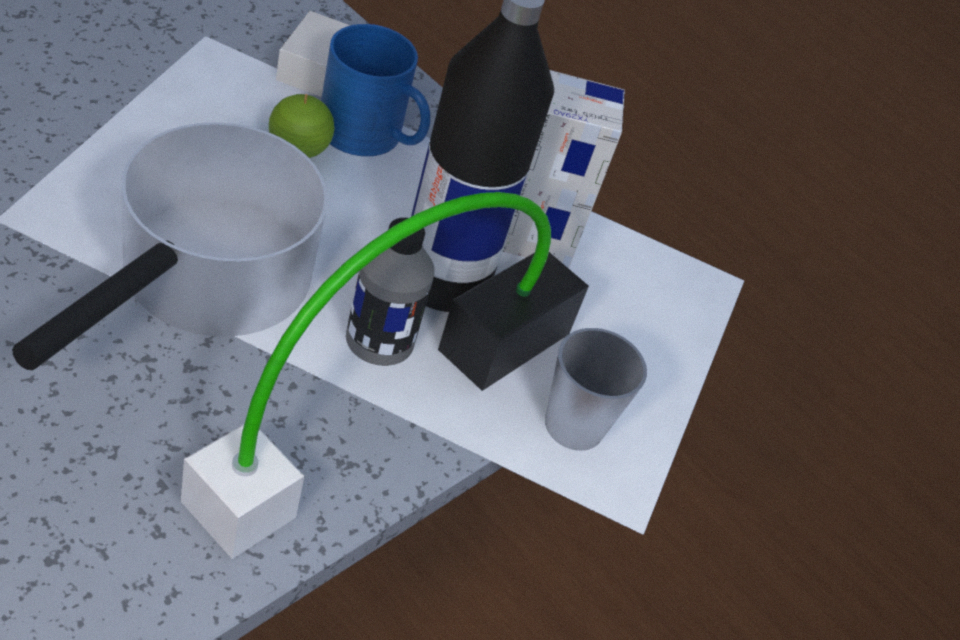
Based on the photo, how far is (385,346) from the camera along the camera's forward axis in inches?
42.21

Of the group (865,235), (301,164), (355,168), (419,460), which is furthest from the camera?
(865,235)

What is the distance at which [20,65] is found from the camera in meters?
1.248

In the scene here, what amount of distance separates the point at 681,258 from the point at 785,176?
5.198 feet

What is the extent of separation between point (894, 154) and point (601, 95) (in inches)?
78.10

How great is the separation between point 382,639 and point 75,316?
1.025m

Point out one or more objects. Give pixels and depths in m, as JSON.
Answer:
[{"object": "mug", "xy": [370, 98], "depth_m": 1.215}, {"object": "bottle", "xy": [483, 145], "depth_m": 1.008}]

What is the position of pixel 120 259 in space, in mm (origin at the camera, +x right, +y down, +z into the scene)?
(-315, -53, 1107)

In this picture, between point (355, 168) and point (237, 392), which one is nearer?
point (237, 392)

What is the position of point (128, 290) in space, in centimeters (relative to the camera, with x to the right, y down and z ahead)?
(-26.6, -2.2, 95.3)

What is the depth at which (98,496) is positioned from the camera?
946mm

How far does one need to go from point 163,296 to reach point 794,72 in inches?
91.62

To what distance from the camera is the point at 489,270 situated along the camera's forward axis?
1.131 metres

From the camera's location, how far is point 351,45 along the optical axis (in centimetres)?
126.2

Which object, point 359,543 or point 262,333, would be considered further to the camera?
point 262,333

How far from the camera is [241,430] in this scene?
940mm

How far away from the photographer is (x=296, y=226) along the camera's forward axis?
1.157 m

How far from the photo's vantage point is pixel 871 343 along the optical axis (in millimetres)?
2461
